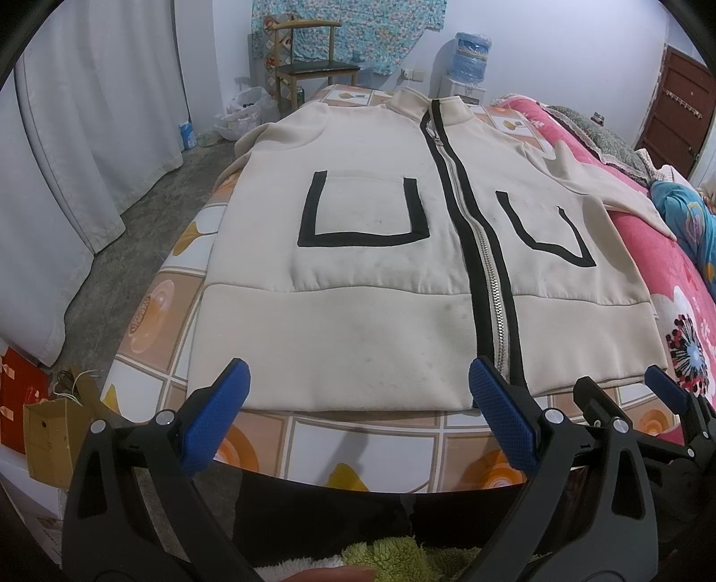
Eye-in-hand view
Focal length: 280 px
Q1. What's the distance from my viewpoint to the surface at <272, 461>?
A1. ~14.5 cm

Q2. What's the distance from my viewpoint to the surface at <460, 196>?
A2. ~30.1 cm

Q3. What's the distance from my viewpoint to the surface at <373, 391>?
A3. ~16.1 cm

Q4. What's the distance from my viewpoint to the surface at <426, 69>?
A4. ~154.0 cm

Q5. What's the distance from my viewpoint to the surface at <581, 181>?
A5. ~34.3 cm

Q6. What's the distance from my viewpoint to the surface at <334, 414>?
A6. ~16.4 cm

